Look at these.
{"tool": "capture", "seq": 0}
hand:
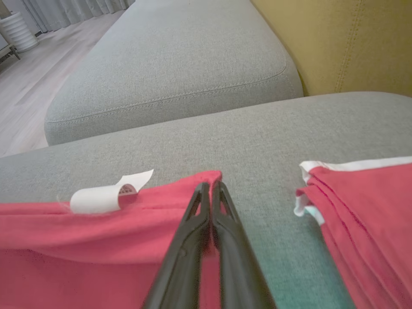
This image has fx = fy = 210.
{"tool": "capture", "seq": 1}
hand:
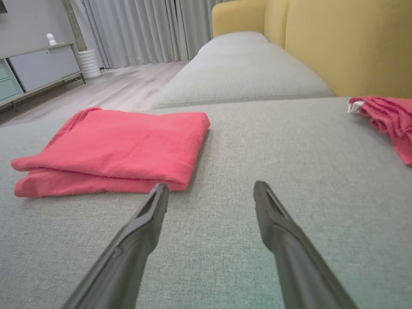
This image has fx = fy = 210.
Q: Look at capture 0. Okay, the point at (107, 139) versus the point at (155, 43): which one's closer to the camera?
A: The point at (107, 139).
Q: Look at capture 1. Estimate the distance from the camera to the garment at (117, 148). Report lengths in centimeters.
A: Around 23.6cm.
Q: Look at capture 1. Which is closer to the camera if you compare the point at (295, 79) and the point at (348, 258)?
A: The point at (348, 258).
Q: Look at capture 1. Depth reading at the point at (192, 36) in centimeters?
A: Around 343.2cm.
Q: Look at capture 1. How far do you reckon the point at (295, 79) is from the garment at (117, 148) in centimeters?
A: Around 57.0cm.
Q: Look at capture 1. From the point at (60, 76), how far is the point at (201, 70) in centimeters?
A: Around 242.8cm.
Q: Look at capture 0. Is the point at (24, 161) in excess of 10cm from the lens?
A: Yes.
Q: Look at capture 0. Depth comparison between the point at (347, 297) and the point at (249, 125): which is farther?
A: The point at (249, 125).
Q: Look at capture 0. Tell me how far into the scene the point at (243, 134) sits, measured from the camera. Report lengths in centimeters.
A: Around 23.0cm.
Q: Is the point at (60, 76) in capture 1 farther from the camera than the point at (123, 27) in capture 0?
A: Yes.
